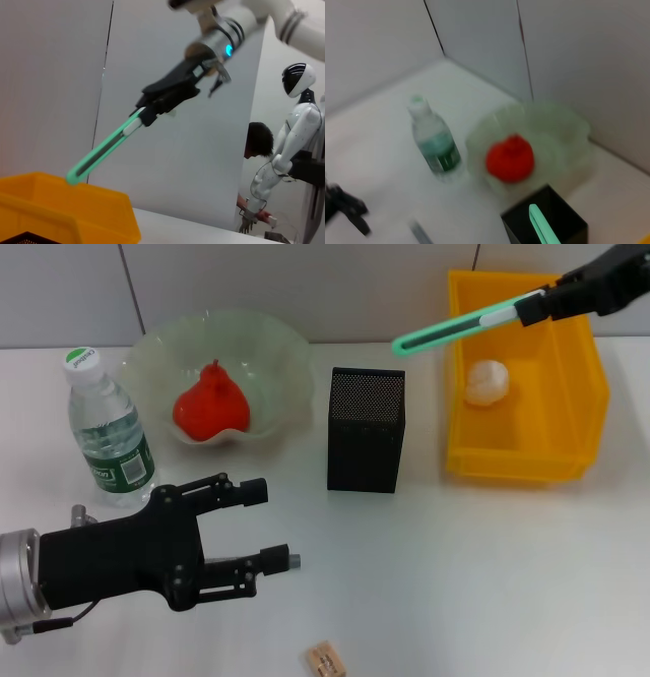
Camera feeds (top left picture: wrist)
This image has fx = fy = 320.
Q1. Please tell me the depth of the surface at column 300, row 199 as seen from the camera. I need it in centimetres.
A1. 233.0cm.

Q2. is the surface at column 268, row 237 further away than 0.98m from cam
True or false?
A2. True.

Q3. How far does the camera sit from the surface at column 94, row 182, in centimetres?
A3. 89.8cm.

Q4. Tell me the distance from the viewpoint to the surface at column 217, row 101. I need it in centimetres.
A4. 84.2cm.

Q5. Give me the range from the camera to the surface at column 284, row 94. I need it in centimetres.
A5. 243.2cm.

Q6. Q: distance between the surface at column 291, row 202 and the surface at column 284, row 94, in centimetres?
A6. 78.5cm.

